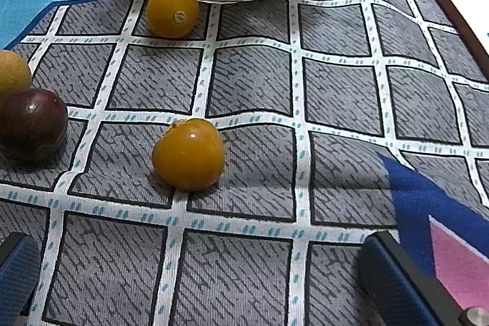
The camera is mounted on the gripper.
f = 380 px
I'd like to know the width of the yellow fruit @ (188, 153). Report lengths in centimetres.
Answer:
~2.2 centimetres.
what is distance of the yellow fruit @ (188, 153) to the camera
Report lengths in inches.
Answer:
~4.4 inches.
